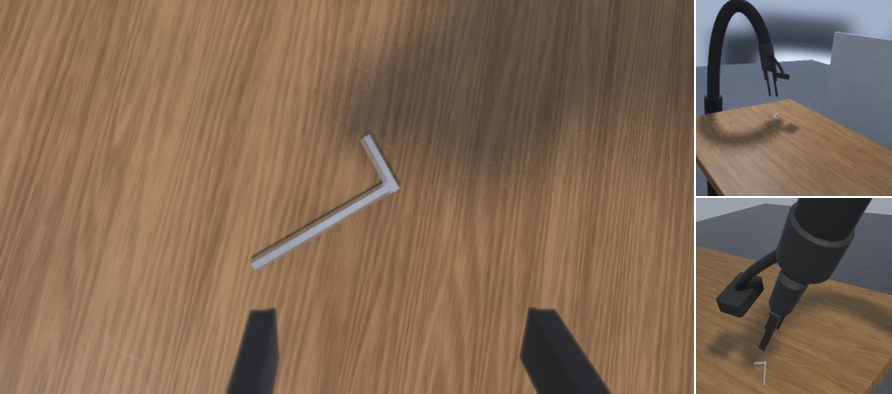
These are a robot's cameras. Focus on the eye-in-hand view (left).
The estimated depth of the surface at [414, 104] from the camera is 18.7 cm.
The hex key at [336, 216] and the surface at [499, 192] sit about 7.0 cm from each other.
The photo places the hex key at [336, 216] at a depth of 17.0 cm.
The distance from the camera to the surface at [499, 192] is 19.2 cm.
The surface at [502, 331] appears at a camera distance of 18.6 cm.
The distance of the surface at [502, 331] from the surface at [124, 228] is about 14.4 cm.
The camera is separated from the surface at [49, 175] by 15.1 cm.
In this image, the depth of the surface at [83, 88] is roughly 15.7 cm.
